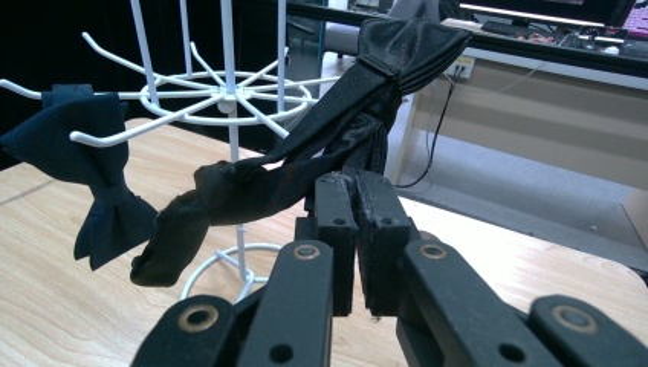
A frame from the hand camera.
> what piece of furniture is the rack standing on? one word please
table
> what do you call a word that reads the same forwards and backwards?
it's called a palindrome, like 'level'.
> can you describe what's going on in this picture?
a black robot gripper is reaching toward a white wire rack on a light wood surface. dark pieces of fabric hang from the rack, including one shaped like a bow on the left. behind it there's a desk with electronics on it and a cable running down from a wall socket.
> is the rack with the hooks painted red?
no, it's white
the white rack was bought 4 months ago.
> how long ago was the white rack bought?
4 months ago
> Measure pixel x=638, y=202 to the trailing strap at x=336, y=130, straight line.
Best guess: 2.11 m.
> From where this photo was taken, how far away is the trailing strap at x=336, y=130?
The camera is 0.12 m from the trailing strap at x=336, y=130.
